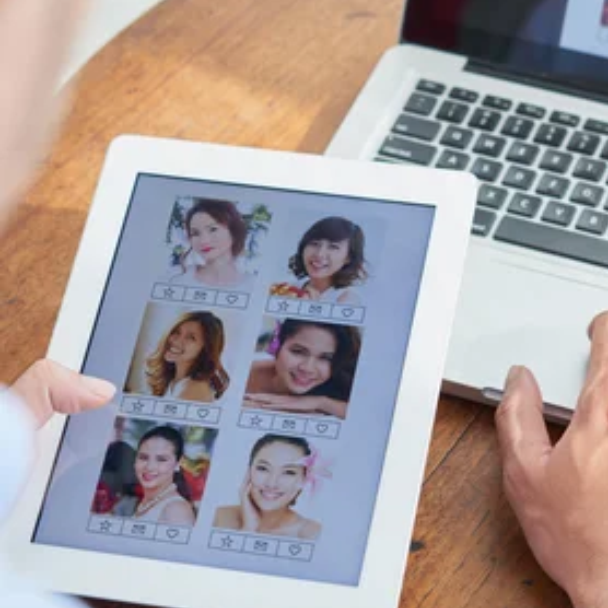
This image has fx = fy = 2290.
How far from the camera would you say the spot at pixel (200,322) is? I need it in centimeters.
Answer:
Estimated at 105cm.
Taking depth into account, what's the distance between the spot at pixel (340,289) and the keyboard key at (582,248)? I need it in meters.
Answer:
About 0.15m, straight-line.
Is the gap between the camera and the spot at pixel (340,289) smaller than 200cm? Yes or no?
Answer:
yes
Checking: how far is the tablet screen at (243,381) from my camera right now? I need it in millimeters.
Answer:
The tablet screen at (243,381) sits about 1027mm away.
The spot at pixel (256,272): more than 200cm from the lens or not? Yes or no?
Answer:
no
